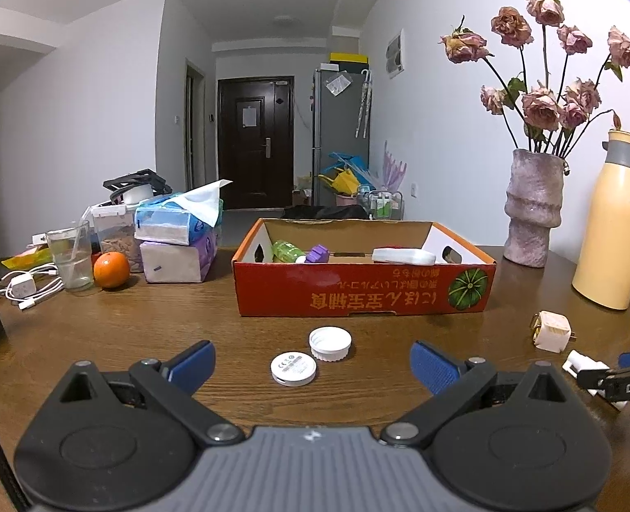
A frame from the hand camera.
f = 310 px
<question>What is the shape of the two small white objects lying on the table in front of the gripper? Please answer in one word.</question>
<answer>Round</answer>
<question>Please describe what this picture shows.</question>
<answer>The picture shows a wooden table in a home, viewed from above a dark gripper with blue pads, holding an open red box, two small white lids, a vase of dried flowers and various household items.</answer>
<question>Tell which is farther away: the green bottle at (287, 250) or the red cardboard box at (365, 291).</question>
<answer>The green bottle</answer>
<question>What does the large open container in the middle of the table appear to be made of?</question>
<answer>It appears to be made of cardboard.</answer>
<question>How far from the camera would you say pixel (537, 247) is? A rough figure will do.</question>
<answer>~0.5m</answer>
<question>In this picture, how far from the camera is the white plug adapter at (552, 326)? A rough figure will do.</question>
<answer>~0.3m</answer>
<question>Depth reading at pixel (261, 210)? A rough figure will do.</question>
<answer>~4.6m</answer>
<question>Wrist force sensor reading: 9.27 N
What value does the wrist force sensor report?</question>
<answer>9.27 N</answer>
